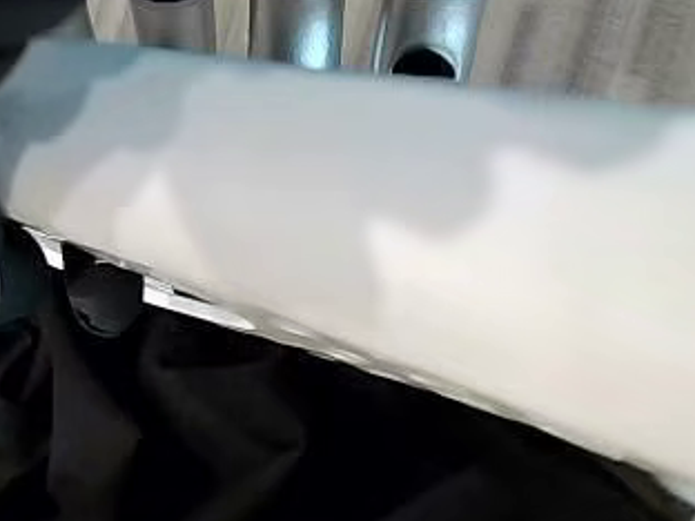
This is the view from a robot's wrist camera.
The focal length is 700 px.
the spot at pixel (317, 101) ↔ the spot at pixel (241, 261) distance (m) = 0.020
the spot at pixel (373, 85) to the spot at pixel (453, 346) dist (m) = 0.031
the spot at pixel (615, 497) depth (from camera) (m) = 0.156
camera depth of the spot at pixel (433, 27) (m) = 0.132
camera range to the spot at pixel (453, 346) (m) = 0.065
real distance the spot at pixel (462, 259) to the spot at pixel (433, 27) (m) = 0.081
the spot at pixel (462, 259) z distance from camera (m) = 0.063
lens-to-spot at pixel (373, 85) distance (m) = 0.080
